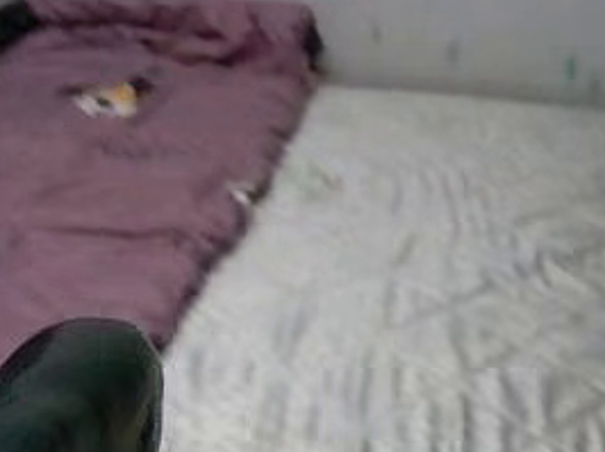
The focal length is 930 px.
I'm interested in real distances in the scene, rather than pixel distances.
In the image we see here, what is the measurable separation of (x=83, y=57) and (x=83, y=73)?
0.174 feet

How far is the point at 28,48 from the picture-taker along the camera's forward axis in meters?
1.414

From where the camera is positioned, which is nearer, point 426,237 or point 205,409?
point 205,409

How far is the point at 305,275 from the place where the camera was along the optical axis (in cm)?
92.2

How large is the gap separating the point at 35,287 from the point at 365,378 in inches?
11.95

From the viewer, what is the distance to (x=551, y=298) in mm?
893

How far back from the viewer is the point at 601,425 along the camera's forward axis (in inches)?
27.83

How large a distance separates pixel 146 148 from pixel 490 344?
0.511 m

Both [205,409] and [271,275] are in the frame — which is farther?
[271,275]

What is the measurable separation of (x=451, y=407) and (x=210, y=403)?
0.192 metres

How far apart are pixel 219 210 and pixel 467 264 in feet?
0.875

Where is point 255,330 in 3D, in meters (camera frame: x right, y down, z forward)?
(-0.041, 0.095, 0.828)

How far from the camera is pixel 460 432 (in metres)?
0.698

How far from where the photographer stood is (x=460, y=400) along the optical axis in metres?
0.736

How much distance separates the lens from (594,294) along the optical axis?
0.904 metres

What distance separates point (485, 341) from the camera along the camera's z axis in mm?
820

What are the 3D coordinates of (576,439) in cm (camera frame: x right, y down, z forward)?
(21.4, 16.7, 69.1)

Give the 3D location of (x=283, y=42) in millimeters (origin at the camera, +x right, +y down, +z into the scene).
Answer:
(-25, -263, 1383)

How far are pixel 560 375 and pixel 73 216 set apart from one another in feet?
1.671

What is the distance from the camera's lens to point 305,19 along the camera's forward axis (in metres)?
1.393
